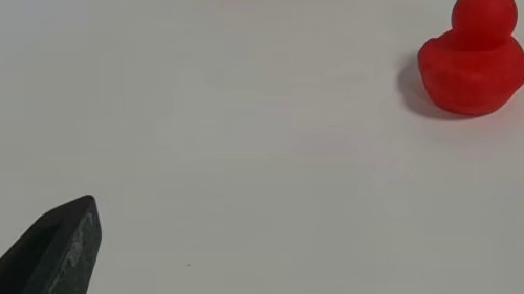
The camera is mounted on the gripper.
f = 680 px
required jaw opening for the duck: 47 millimeters
